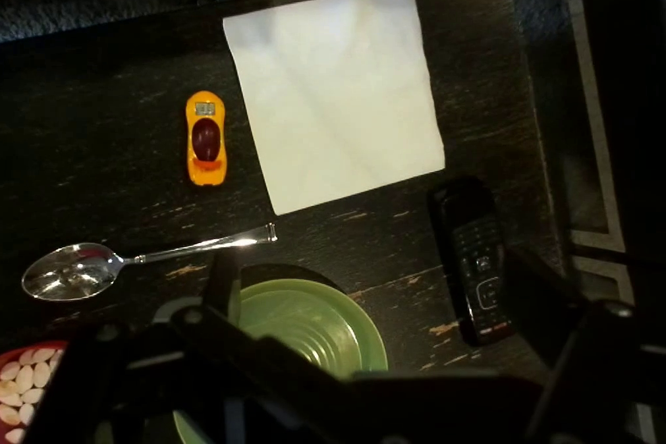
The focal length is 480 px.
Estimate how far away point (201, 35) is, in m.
0.380
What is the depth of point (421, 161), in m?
0.429
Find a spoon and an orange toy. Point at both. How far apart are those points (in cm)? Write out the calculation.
Spoon: pixel (73, 273), depth ≈ 35.8 cm
Orange toy: pixel (205, 105), depth ≈ 37.4 cm
Difference across the image ≈ 15.9 cm
Depth difference = 37.4 - 35.8 = 1.6 cm
Total distance = √(difference across the image² + depth difference²) = √(15.9² + 1.6²) = 16.0 cm
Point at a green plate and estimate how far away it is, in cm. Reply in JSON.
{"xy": [298, 311], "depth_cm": 41.8}
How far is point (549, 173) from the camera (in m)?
0.925
